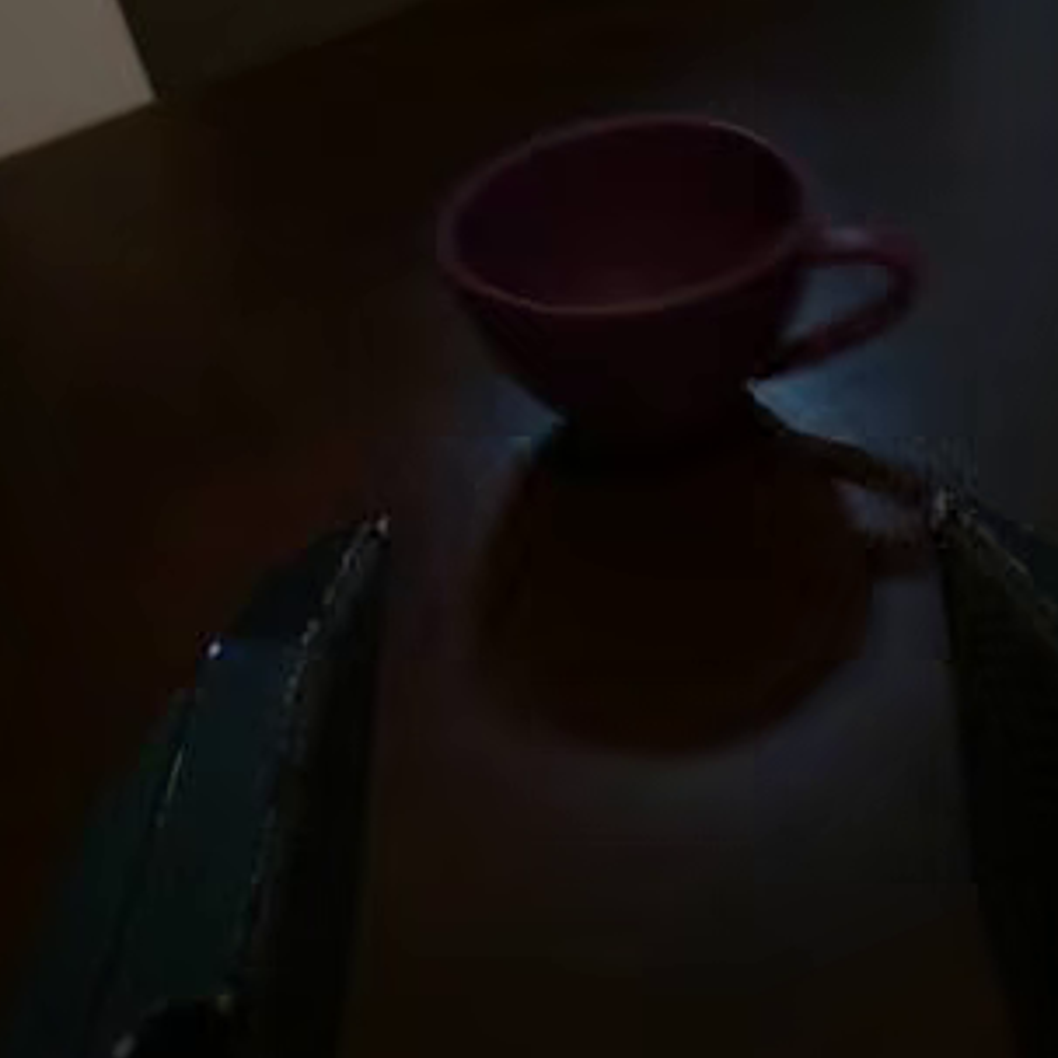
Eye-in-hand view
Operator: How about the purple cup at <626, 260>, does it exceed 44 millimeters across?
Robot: Yes
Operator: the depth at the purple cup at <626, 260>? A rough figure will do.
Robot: 39 centimeters
